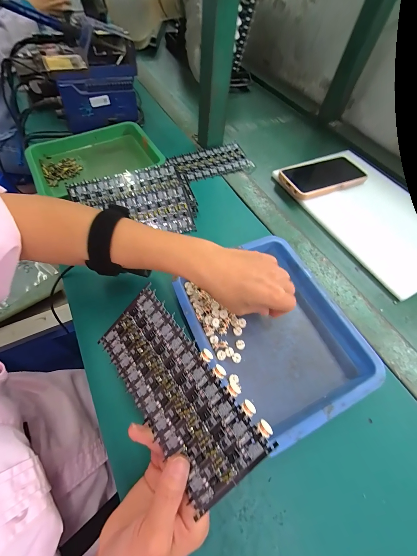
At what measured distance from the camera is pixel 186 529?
0.165 meters

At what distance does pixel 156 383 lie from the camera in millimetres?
203

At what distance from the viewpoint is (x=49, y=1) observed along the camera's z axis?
0.710m

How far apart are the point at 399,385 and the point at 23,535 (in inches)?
14.17

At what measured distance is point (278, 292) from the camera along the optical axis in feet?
0.751

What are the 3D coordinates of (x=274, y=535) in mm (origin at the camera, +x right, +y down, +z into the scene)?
(56, 219, 204)

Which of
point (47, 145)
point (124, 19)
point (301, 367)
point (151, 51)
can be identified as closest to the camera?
point (301, 367)

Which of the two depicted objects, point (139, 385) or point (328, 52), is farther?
point (328, 52)

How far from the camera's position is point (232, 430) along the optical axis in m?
0.170

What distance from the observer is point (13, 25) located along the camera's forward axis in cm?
62.4

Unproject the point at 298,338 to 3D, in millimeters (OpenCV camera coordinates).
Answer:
(109, 73, 290)

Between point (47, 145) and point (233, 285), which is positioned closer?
point (233, 285)

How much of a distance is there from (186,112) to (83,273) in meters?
0.475

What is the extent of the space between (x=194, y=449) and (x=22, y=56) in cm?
81.8

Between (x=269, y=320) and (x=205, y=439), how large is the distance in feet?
0.507

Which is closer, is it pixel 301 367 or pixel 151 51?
pixel 301 367

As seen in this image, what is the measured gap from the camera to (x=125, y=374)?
0.219 metres

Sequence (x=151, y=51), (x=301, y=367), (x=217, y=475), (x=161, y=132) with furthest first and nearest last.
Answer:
(x=151, y=51), (x=161, y=132), (x=301, y=367), (x=217, y=475)

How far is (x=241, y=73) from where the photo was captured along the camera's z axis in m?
0.715

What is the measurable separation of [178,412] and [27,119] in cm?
70.5

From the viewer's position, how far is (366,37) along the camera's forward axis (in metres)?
0.484

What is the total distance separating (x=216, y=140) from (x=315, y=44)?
1.692 ft

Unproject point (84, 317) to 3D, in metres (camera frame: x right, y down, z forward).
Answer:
(-0.158, 0.050, 0.306)
